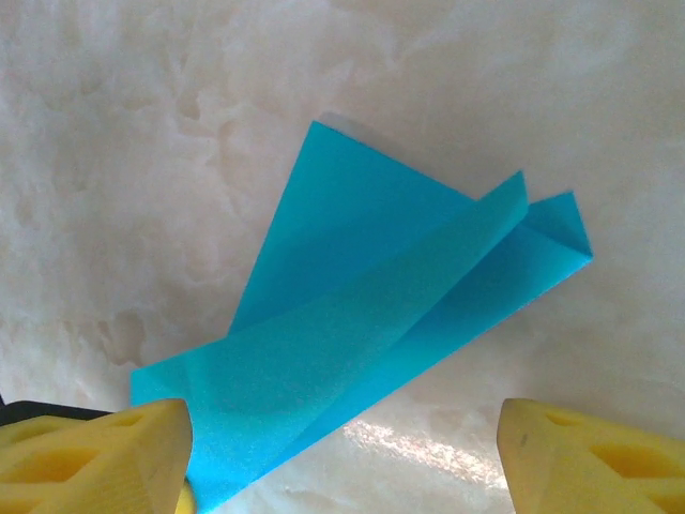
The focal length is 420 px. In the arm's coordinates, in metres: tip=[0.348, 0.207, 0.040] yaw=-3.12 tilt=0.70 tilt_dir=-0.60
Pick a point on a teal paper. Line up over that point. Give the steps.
Teal paper: at (383, 268)
Where the gripper would land: (398, 385)
Gap right in the image ≈ -0.003 m
Gap up in the image ≈ 0.032 m
Image right, in the arm's axes = (cos(yaw), sin(yaw)) = (cos(-3.12), sin(-3.12)) = (-1.000, -0.022)
Image up, in the arm's axes = (-sin(yaw), cos(yaw)) = (0.022, -1.000)
Move = gap right · image right + gap up · image up = -0.003 · (-1.000, -0.022) + 0.032 · (0.022, -1.000) = (0.004, -0.032) m
New position = tip + move = (0.348, 0.207) + (0.004, -0.032) = (0.352, 0.175) m
Length of the move = √(0.004² + (-0.032)²) = 0.032 m
Lined up before moving (within 0.02 m)? 0.032 ≥ 0.02, so no
